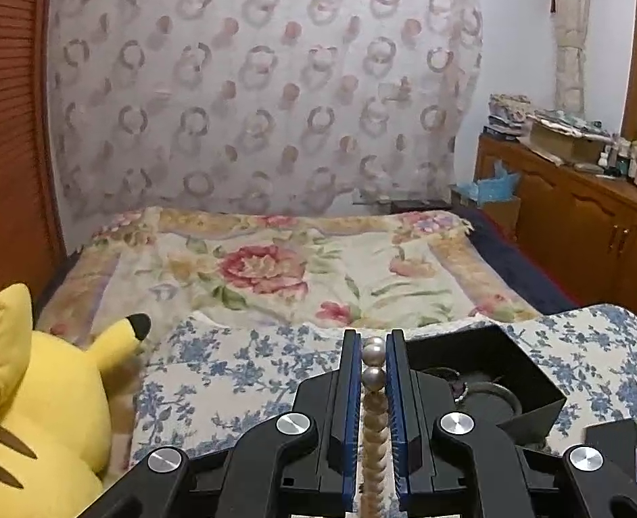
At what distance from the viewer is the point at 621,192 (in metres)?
1.35

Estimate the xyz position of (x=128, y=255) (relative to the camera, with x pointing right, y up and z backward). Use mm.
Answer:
(-567, 6, -1151)

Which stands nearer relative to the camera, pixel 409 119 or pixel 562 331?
pixel 562 331

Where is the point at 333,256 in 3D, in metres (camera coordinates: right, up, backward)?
(0.045, 0.007, -1.304)

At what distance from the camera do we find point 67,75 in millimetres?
1675

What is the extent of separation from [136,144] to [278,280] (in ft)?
4.22

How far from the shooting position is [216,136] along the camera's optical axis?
200.1 centimetres

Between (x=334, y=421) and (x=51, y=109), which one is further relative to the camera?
(x=51, y=109)

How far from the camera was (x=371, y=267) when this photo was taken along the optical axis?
1.25 meters

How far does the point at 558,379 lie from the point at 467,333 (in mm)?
137

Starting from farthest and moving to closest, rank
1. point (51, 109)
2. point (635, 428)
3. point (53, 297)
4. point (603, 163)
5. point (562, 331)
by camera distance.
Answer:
point (51, 109) → point (603, 163) → point (53, 297) → point (562, 331) → point (635, 428)

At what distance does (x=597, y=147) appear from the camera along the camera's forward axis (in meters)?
1.60

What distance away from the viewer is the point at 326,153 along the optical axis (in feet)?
7.08

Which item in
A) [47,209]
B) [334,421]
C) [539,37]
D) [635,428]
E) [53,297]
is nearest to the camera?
[334,421]

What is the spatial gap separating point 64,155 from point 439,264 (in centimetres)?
191.3

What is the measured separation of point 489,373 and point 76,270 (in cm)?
110.0

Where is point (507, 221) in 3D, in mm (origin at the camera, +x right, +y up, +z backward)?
(947, 185, -1939)

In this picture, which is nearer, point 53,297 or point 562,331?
point 562,331

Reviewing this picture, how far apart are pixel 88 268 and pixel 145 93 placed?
1.15m

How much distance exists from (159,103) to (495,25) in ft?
6.24

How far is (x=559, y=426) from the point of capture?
0.35 m

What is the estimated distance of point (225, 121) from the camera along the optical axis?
1.98 m

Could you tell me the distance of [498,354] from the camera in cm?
41.2
